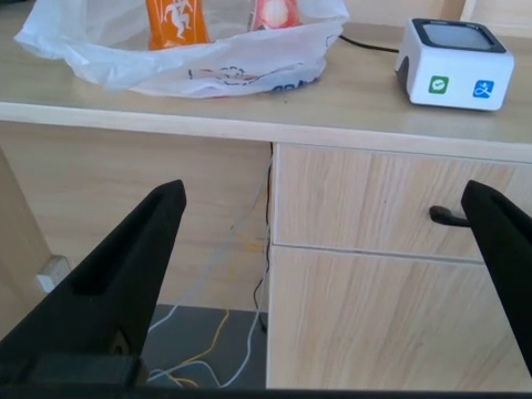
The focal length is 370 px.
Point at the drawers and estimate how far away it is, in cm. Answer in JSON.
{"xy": [430, 226], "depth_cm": 39.0}
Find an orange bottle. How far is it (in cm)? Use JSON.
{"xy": [176, 20], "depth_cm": 36.9}
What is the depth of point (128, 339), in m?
0.087
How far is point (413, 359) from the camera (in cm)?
54.0
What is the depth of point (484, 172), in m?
0.344
